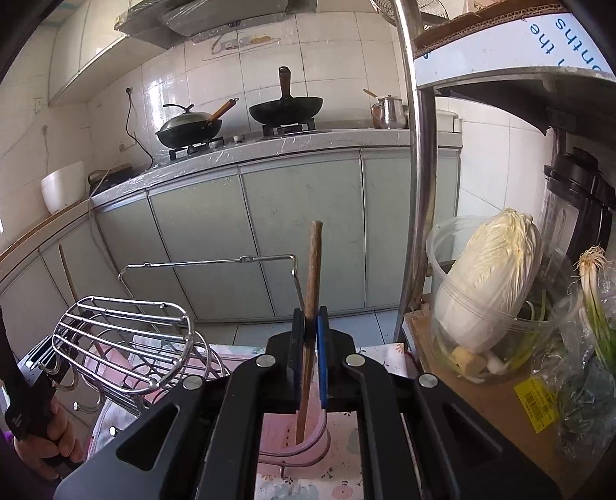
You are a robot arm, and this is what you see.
the surface at (157,107) camera distance: 1.005m
camera range to the surface at (222,211): 0.780m
straight-line distance the surface at (388,112) to the surface at (122,167): 1.408m
lens-to-surface at (222,391) distance: 0.068m
